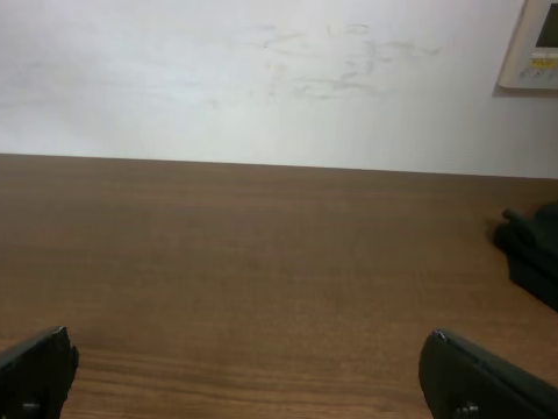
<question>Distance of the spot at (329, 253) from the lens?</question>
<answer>approx. 0.429 metres</answer>
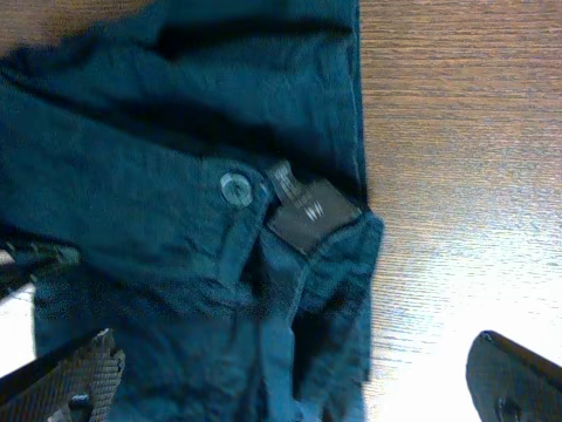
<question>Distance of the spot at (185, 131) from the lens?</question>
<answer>approx. 0.251 metres</answer>
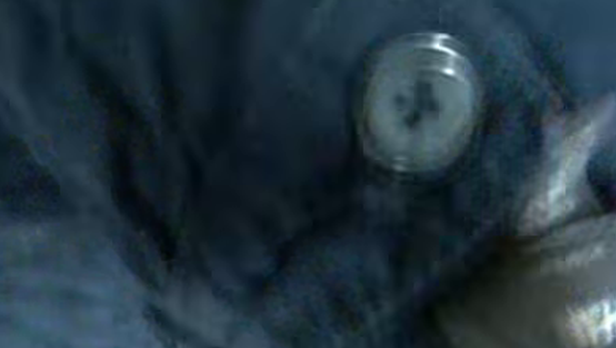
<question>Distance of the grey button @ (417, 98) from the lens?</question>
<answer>approx. 0.125 metres</answer>
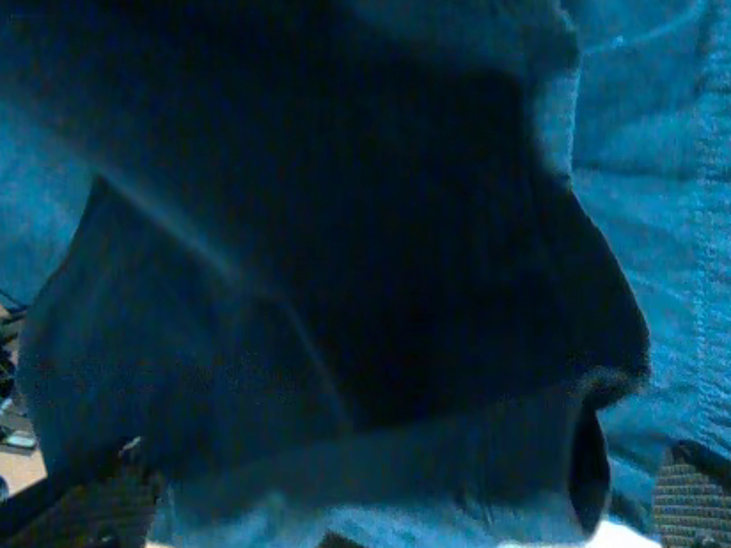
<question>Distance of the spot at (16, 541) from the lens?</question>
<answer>approx. 0.066 metres</answer>
